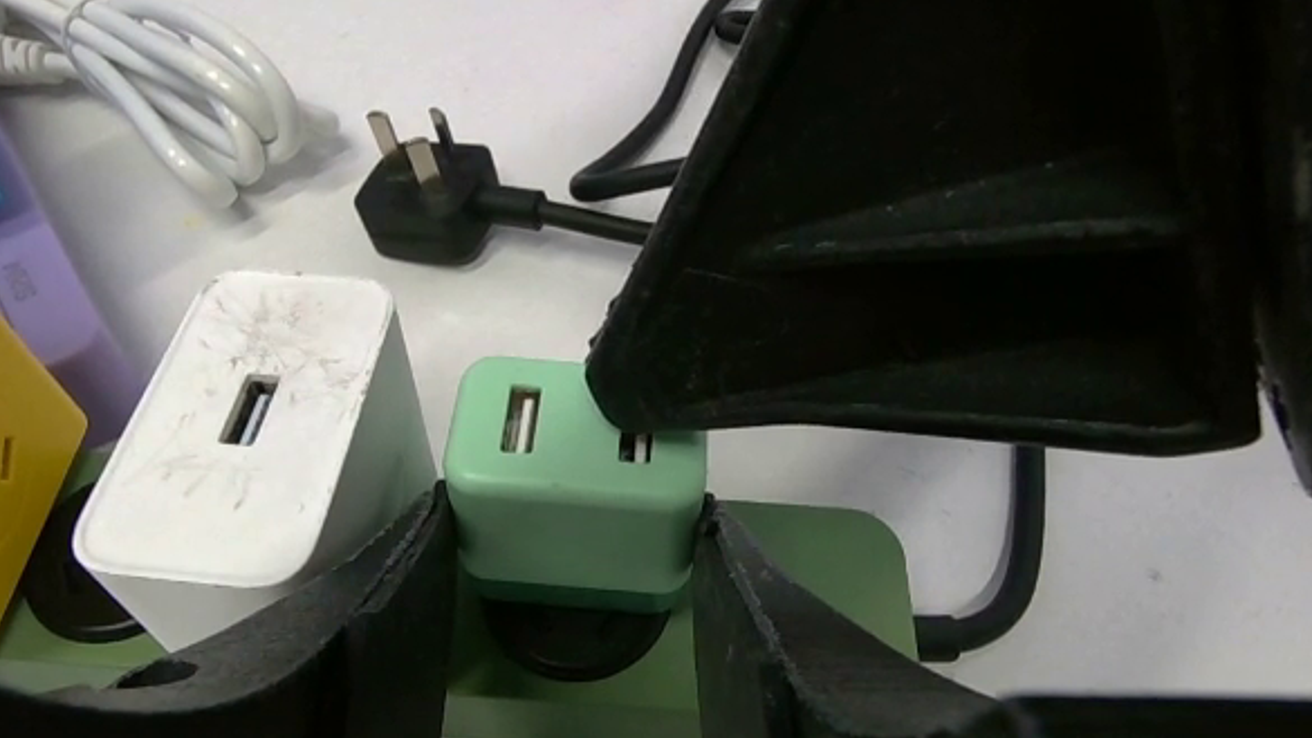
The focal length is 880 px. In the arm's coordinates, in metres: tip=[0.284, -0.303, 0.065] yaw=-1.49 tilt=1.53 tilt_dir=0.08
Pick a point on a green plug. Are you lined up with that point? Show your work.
Green plug: pixel (575, 476)
Going straight down, the gripper lands at: (581, 520)
Error right in the image ≈ 0.000 m
Error up in the image ≈ -0.004 m
Image right, in the arm's axes = (cos(yaw), sin(yaw)) = (cos(-1.49), sin(-1.49)) = (0.081, -0.997)
Image up, in the arm's axes = (-sin(yaw), cos(yaw)) = (0.997, 0.081)
Move = error right · image right + error up · image up = 0.000 · (0.081, -0.997) + (-0.004) · (0.997, 0.081) = (-0.004, 0.000) m
Target = tip + move = (0.284, -0.303) + (-0.004, 0.000) = (0.280, -0.303) m
Length of the move = √((-0.004)² + 0.000²) = 0.004 m
Lined up (within 0.02 m)? 0.004 < 0.02, so yes
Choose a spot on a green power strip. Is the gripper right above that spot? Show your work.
Green power strip: pixel (826, 573)
Going straight down, the gripper lands at: (581, 520)
Error right in the image ≈ 0.050 m
Error up in the image ≈ 0.006 m (measured parallel to the ground, though from here the point appears below the landing spot)
Image right, in the arm's axes = (cos(yaw), sin(yaw)) = (cos(-1.49), sin(-1.49)) = (0.081, -0.997)
Image up, in the arm's axes = (-sin(yaw), cos(yaw)) = (0.997, 0.081)
Move = error right · image right + error up · image up = 0.050 · (0.081, -0.997) + 0.006 · (0.997, 0.081) = (0.010, -0.049) m
Target = tip + move = (0.284, -0.303) + (0.010, -0.049) = (0.294, -0.352) m
Length of the move = √(0.010² + (-0.049)²) = 0.050 m
Lined up (within 0.02 m)? 0.050 ≥ 0.02, so no
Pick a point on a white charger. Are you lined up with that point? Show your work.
White charger: pixel (238, 456)
Going straight down, the gripper lands at: (581, 520)
Error right in the image ≈ -0.046 m
Error up in the image ≈ -0.010 m (measured parallel to the ground, though from here the point appears above the landing spot)
Image right, in the arm's axes = (cos(yaw), sin(yaw)) = (cos(-1.49), sin(-1.49)) = (0.081, -0.997)
Image up, in the arm's axes = (-sin(yaw), cos(yaw)) = (0.997, 0.081)
Move = error right · image right + error up · image up = -0.046 · (0.081, -0.997) + (-0.010) · (0.997, 0.081) = (-0.014, 0.045) m
Target = tip + move = (0.284, -0.303) + (-0.014, 0.045) = (0.270, -0.258) m
Length of the move = √((-0.014)² + 0.045²) = 0.047 m
Lined up (within 0.02 m)? 0.047 ≥ 0.02, so no
